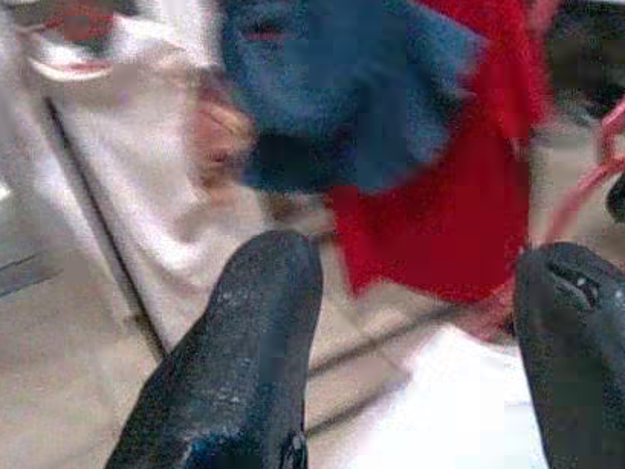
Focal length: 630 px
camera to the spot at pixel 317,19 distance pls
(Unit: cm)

87.0 cm from the camera.

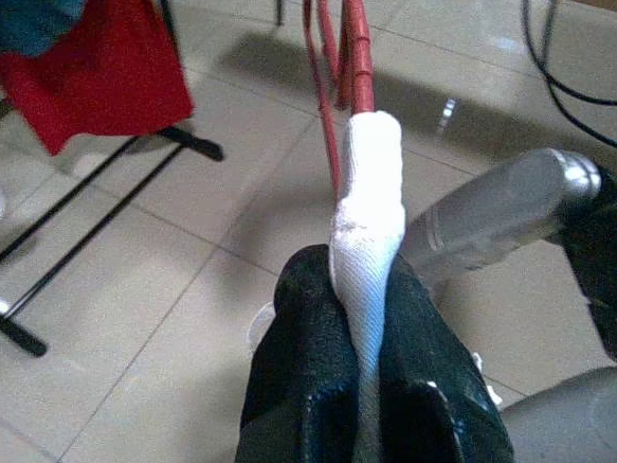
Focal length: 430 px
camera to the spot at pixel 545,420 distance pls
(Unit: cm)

34.8 cm from the camera.

